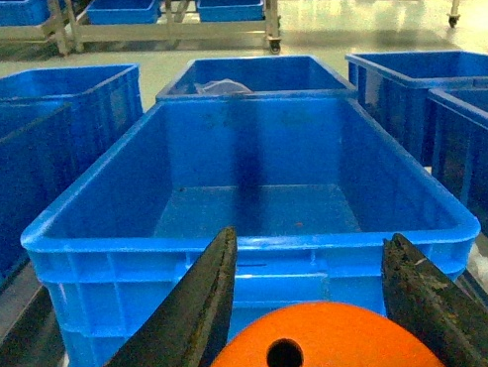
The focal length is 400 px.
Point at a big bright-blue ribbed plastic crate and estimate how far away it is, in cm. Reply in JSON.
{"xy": [254, 243], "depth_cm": 26.9}
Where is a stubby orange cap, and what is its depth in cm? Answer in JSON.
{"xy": [319, 341], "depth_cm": 6.4}
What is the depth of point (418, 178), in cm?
37.0
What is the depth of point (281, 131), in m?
0.687
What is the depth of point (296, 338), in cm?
6.5
